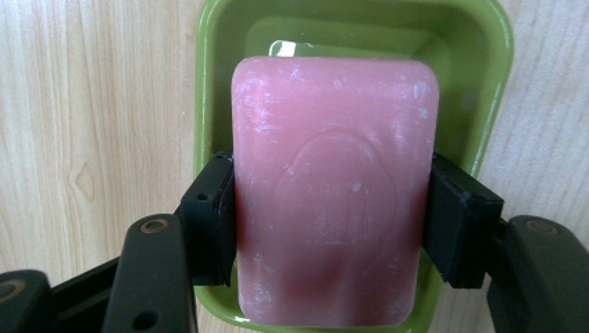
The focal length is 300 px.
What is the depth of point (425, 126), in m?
0.070
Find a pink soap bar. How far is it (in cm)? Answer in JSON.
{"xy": [334, 115], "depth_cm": 6.8}
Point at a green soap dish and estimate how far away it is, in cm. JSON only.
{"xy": [450, 33], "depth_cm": 9.3}
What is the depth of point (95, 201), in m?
0.157
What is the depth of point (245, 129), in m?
0.071
